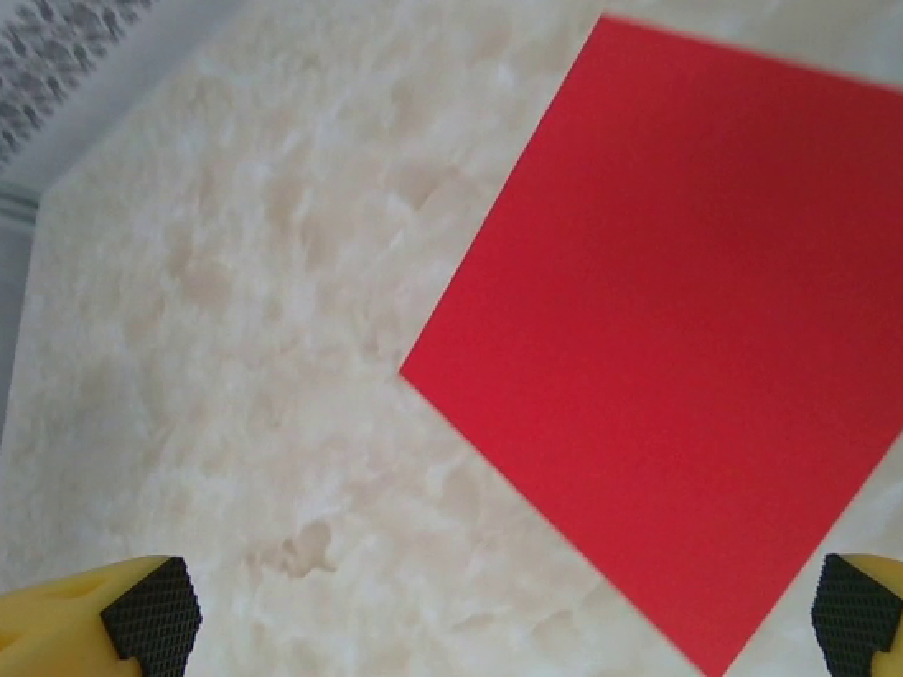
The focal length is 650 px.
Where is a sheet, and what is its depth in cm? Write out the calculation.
Location: (735, 336)
Edges: (541, 512), (856, 81)
Apparent size = sqrt((856 - 541)**2 + (512 - 81)**2) = 534 px
Real size ~ 18.9 cm
Depth = focal length * real size / apparent size = 650 * 18.9 / 534 = 23.0 cm
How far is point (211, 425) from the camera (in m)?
0.416
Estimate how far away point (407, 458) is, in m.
0.303
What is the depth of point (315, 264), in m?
0.381
